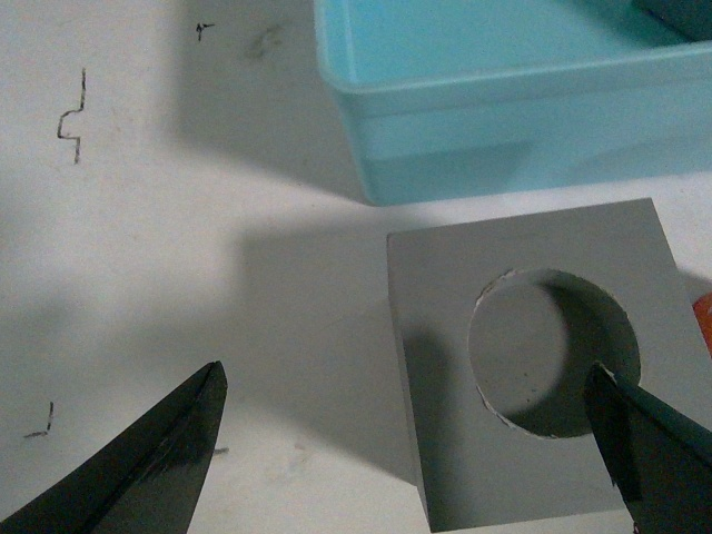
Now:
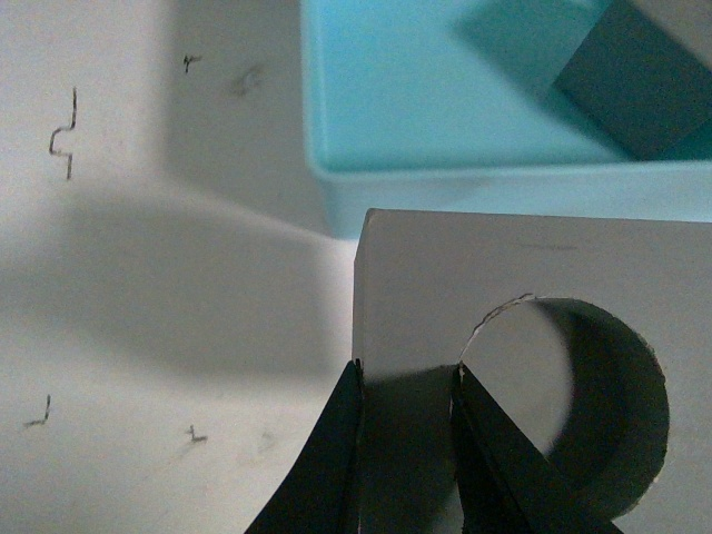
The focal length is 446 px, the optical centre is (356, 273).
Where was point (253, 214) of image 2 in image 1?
[275, 184]
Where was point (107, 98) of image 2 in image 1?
[116, 76]
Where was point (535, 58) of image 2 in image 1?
out of view
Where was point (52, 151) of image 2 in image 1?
[60, 136]
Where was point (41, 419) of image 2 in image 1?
[43, 431]
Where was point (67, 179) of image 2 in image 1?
[75, 163]
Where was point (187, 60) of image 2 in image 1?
[200, 28]
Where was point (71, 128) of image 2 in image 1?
[80, 110]
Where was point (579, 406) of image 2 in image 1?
moved
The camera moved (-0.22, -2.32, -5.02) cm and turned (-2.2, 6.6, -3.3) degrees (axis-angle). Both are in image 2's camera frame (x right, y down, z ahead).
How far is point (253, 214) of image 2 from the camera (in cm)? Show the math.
Match in image 1: (275, 184)
Lens distortion: small
Corrected for the turn = (275, 184) rotated by (2.2, -6.6, 3.3) degrees = (226, 157)
Shift in y = 157 − 214 = -57 px
Pixels from centre = 157 − 273 = -116 px
Depth = (focal length × move down − pixels from centre × move ahead) / shift = (446 × (-2.32) − (-116) × (-5.02)) / (-57) = (-1034.72 − 582.32) / (-57) = -1617.04 / (-57) = 28.4 cm
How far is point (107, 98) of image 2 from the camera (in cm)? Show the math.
Match in image 1: (116, 76)
Lens distortion: small
Corrected for the turn = (116, 76) rotated by (2.2, -6.6, 3.3) degrees = (53, 23)
Shift in y = 23 − 98 = -75 px
Pixels from centre = 23 − 273 = -250 px
Depth = (focal length × move down − pixels from centre × move ahead) / shift = (446 × (-2.32) − (-250) × (-5.02)) / (-75) = (-1034.72 − 1255) / (-75) = -2289.72 / (-75) = 30.5 cm
